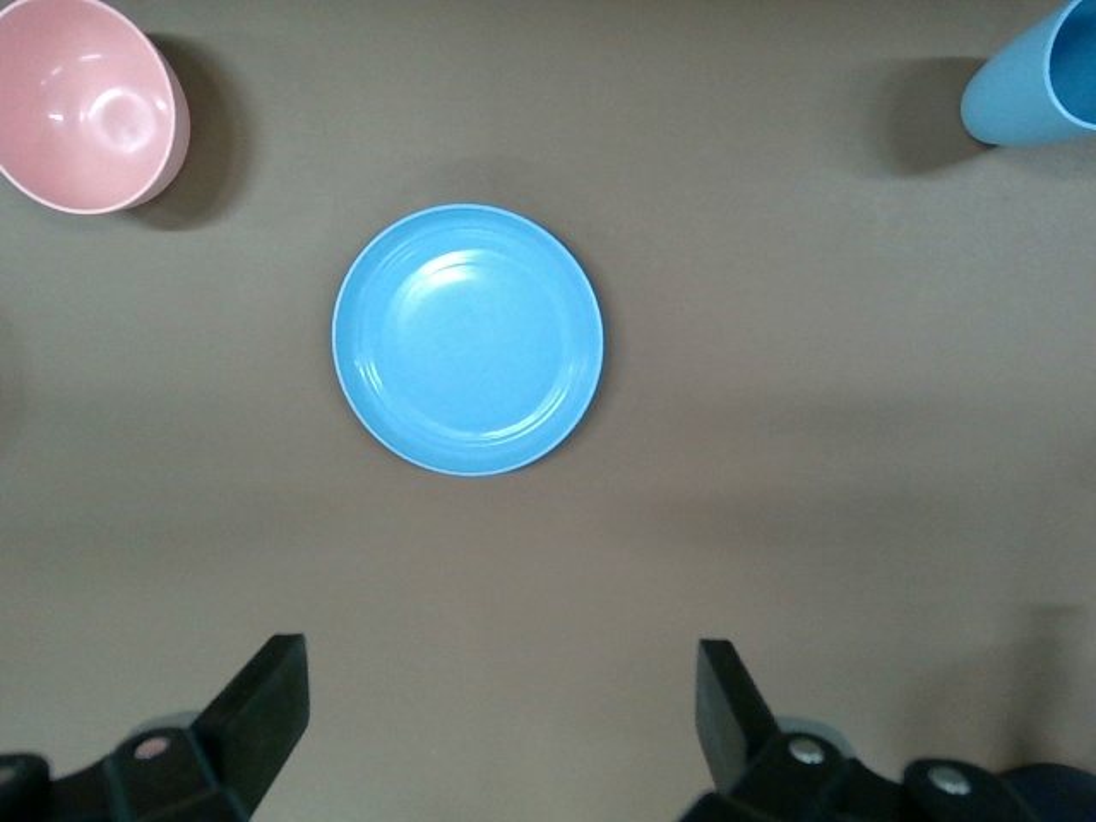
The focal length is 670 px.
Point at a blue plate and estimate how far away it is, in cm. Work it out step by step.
Position in the image: (470, 341)
Edge pixels: (333, 340), (605, 340)
Size in pixels = 605 - 333 = 272 px
Real size ≈ 20.2 cm
Depth = focal length * real size / size in pixels = 670 * 20.2 / 272 = 49.8 cm
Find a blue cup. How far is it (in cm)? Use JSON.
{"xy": [1036, 76], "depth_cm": 37.5}
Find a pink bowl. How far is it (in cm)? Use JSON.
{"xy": [83, 101], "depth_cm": 46.7}
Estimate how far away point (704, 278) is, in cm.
49.2
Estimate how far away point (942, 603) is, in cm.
53.5
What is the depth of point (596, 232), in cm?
48.8
